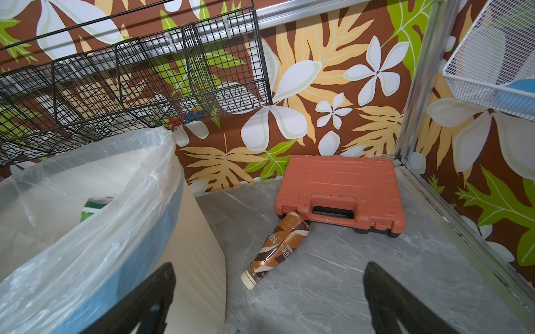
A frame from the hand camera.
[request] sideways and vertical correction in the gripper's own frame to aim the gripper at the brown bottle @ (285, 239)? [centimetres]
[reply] Right by 3.9 centimetres, down by 20.3 centimetres.
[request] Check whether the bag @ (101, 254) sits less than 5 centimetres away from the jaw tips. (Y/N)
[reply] N.
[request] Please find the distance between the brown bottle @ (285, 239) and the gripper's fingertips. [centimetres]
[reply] ~29.5 centimetres.
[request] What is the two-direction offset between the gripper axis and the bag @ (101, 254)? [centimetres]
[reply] Left by 11.2 centimetres, down by 2.1 centimetres.
